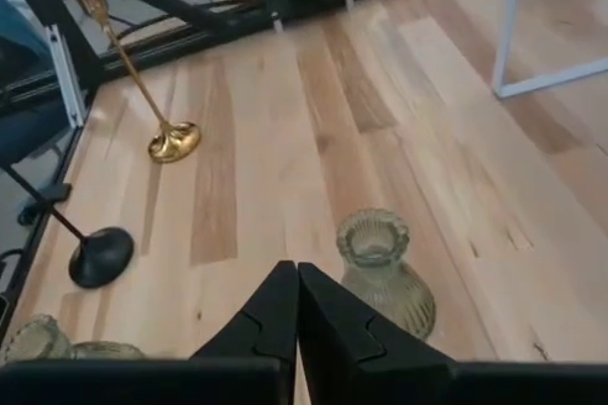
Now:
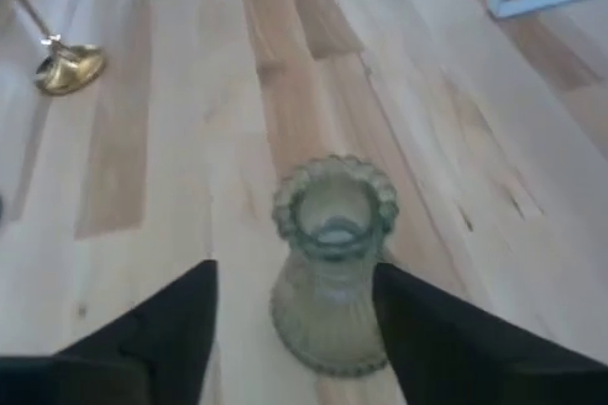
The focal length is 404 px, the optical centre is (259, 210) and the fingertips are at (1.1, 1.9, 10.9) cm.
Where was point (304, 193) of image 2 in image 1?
[354, 230]
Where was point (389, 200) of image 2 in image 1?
[404, 233]
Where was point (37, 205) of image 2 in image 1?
[159, 244]
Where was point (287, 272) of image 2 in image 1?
[347, 276]
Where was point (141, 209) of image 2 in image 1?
[236, 245]
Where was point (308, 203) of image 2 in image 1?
[356, 236]
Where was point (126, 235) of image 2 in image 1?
[226, 264]
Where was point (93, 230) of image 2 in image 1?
[202, 261]
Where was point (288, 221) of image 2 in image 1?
[345, 246]
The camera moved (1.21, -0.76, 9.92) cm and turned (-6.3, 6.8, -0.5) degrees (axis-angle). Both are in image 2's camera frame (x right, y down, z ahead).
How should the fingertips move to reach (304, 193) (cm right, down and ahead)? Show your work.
Same point in image 1: (354, 230)
Lens distortion: small
With the camera's turn undone = (354, 230) rotated by (6.3, -6.8, 0.5) degrees = (305, 186)
Disparity in y = 186 - 193 = -7 px, too small to triangulate
Depth ≈ 12.3 cm
Right of the camera = (x - centre x) * depth / focal length = (304 - 259) * 12.3 / 404 = 1.4 cm
Down from the camera = (y - centre y) * depth / focal length = (193 - 210) * 12.3 / 404 = -0.5 cm
Offset = (right, down, depth) - fingertips = (1.4, -0.5, 12.3) - (1.1, 1.9, 10.9) = (0.3, -2.4, 1.4) cm
Is that point where the fingertips would close? no
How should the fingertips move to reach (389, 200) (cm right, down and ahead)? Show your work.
Same point in image 1: (404, 233)
Lens distortion: small
With the camera's turn undone = (404, 233) rotated by (6.3, -6.8, 0.5) degrees = (352, 189)
Disparity in x = 352 - 389 = -37 px
Pixels from centre = 352 - 259 = 93 px
Depth = (focal length * move right - pixels from centre * move ahead) / disparity = (404 * 1.21 - 93 * 9.92) / (-37) = (488.84 - 922.56) / (-37) = -433.72 / (-37) = 11.7 cm
Right of the camera = (x - centre x) * depth / focal length = (389 - 259) * 11.7 / 404 = 3.8 cm
Down from the camera = (y - centre y) * depth / focal length = (200 - 210) * 11.7 / 404 = -0.3 cm
Offset = (right, down, depth) - fingertips = (3.8, -0.3, 11.7) - (1.1, 1.9, 10.9) = (2.7, -2.2, 0.8) cm
Is that point where the fingertips would close? maybe
